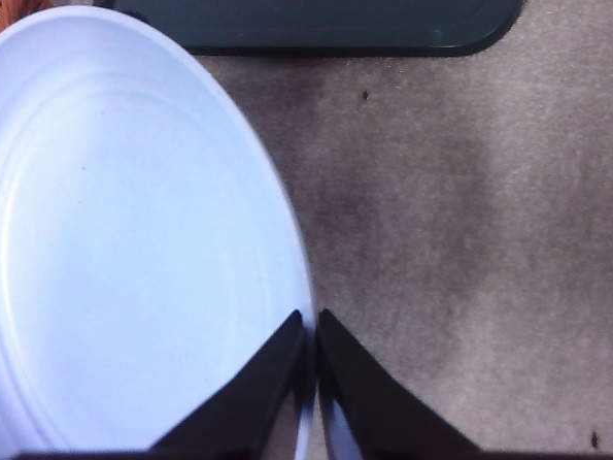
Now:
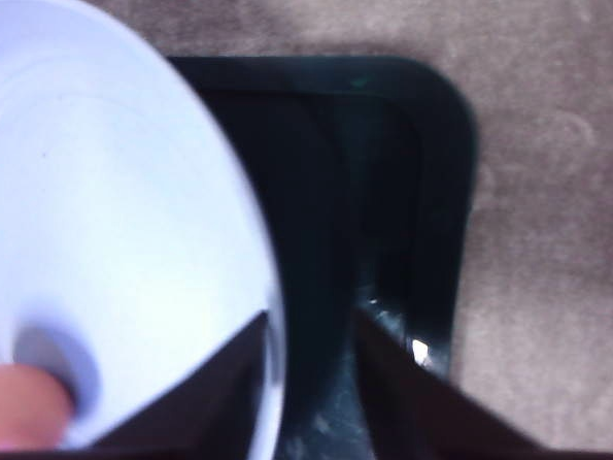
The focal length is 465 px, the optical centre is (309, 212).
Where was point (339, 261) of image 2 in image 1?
out of view
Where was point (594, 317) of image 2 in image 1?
out of view
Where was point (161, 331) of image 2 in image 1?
out of view
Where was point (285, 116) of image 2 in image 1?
out of view
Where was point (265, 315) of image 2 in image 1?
on the gripper
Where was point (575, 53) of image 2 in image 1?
out of view
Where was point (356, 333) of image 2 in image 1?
on the gripper
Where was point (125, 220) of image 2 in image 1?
out of view
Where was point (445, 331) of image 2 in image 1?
out of view
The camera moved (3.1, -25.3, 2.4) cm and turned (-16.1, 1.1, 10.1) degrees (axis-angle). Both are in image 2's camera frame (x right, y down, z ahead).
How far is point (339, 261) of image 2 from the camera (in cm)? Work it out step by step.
In image 1: out of view, so can't triangulate
Depth by eye: about 13.7 cm
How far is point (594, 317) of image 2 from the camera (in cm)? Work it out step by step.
In image 1: out of view, so can't triangulate
Depth by eye: about 11.5 cm
